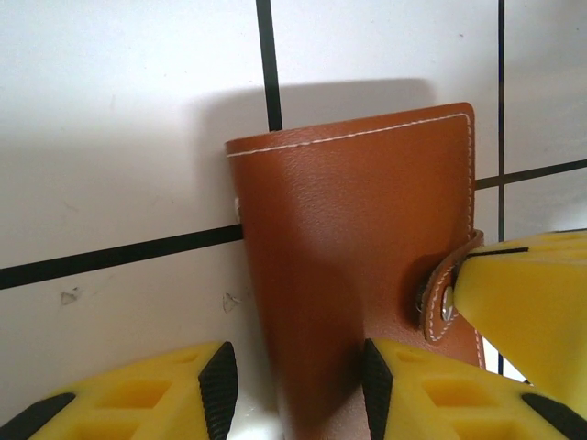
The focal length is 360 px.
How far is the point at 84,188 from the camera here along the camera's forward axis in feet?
0.24

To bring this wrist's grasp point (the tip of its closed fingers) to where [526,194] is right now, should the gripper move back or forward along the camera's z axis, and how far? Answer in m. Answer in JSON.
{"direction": "forward", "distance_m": 0.062}

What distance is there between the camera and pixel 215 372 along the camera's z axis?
8.0cm

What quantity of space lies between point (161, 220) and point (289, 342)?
0.04 m

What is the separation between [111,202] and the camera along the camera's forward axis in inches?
2.98

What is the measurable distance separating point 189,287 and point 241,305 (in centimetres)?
1.5

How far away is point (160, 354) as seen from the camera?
0.08 m

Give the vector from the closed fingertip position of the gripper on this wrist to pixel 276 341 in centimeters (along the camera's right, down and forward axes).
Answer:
(-0.5, -0.5, -0.6)

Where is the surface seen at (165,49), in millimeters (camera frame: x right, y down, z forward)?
(-27, -37, 78)

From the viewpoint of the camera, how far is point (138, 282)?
3.15 inches

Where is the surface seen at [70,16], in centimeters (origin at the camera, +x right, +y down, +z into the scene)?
(-4.2, -3.9, 6.9)

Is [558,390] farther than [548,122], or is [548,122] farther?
[548,122]

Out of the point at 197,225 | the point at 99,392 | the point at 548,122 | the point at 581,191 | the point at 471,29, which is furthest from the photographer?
the point at 581,191

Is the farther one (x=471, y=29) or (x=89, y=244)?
(x=471, y=29)

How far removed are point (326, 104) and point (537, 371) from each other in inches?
3.20

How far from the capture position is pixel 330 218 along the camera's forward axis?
0.08 metres

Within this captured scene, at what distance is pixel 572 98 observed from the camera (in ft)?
0.55

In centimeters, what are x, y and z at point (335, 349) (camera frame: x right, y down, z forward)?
(1.1, 3.2, 9.1)

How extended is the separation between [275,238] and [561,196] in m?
0.16

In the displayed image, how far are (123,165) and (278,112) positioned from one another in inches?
1.56

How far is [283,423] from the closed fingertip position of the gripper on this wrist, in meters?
0.02

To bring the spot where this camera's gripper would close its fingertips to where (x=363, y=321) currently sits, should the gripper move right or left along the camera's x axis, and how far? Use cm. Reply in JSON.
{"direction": "right", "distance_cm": 1.7}

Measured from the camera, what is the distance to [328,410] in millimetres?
95

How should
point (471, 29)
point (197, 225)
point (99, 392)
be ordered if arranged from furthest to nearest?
point (471, 29) > point (197, 225) > point (99, 392)

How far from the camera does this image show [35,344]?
71 millimetres

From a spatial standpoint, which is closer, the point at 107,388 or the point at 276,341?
the point at 107,388

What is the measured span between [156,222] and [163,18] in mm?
44
